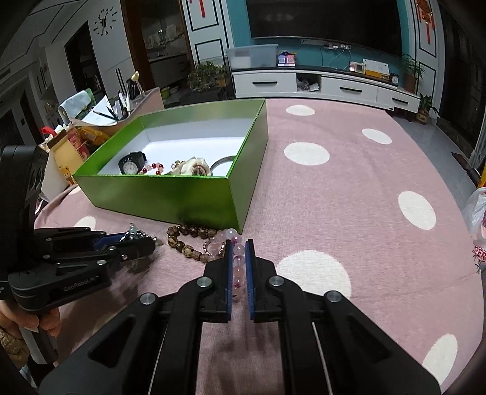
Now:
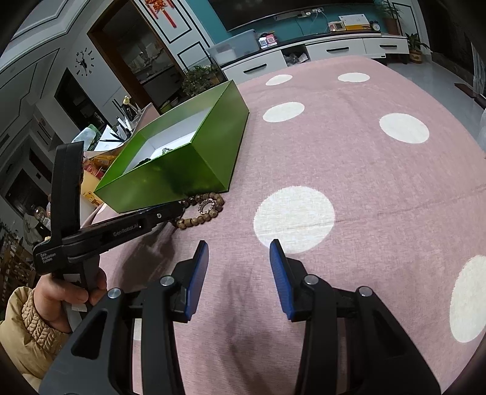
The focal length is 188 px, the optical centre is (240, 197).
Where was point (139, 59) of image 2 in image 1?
[156, 36]
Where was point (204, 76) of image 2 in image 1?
[212, 74]
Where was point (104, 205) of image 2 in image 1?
[78, 188]
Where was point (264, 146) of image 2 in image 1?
[286, 191]
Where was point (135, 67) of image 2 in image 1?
[149, 43]
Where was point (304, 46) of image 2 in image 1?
[320, 76]
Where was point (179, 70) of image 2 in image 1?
[190, 60]
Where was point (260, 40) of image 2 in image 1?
[280, 57]
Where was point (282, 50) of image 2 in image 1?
[297, 74]
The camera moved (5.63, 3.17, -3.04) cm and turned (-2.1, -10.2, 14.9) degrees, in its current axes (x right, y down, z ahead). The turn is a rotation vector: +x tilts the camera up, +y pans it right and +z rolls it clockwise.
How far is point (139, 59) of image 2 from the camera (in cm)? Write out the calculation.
In image 1: (156, 36)
Lens distortion: too large to triangulate
Depth ≈ 280.1 cm
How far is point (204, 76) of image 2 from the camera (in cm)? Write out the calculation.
In image 1: (212, 74)
Lens distortion: too large to triangulate
Depth ≈ 166.8 cm
